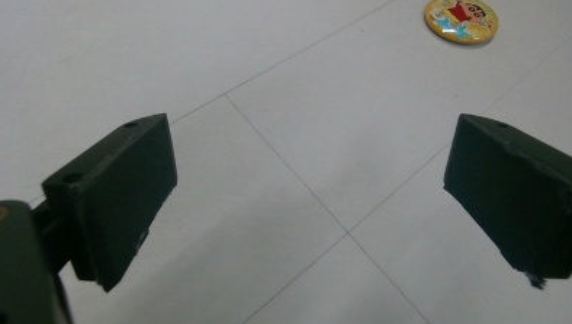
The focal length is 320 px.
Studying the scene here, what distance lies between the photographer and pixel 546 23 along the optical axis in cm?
20.0

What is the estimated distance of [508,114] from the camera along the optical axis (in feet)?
0.543

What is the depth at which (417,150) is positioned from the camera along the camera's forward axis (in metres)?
0.153

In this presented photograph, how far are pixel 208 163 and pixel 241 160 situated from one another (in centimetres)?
1.5

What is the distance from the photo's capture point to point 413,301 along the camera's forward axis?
12.1 centimetres

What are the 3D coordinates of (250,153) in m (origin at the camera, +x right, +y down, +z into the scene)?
(-0.017, -0.004, 0.149)

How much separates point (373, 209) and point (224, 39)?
127mm

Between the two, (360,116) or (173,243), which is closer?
(173,243)

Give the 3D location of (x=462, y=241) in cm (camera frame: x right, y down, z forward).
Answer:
(7.5, 3.4, 13.3)

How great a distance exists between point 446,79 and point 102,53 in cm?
19.4

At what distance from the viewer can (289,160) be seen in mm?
148

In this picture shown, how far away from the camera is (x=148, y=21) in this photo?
0.189 meters

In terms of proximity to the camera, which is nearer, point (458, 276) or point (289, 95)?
point (458, 276)

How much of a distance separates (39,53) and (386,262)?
20.8 centimetres

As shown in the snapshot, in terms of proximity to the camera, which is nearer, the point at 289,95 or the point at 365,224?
the point at 365,224

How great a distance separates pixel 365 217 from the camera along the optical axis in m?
0.136

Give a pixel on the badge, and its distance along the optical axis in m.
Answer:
(460, 19), 0.190 m

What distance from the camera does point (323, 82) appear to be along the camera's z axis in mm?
171
